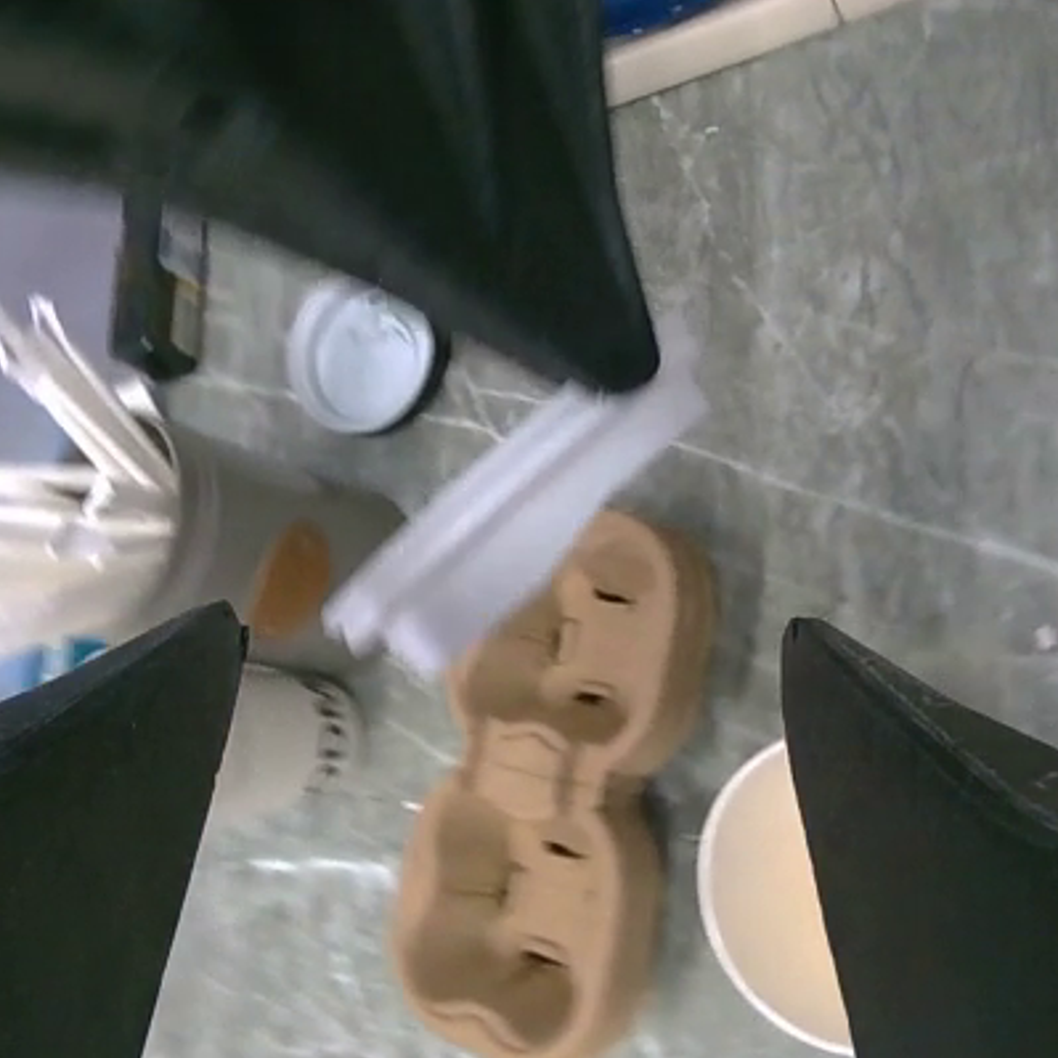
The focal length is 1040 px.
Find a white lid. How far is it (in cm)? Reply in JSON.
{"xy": [359, 351], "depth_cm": 59.2}
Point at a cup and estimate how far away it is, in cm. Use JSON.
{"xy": [759, 910], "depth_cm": 30.7}
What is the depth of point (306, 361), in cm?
60.7
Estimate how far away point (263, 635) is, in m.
0.484
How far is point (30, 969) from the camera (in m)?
0.093
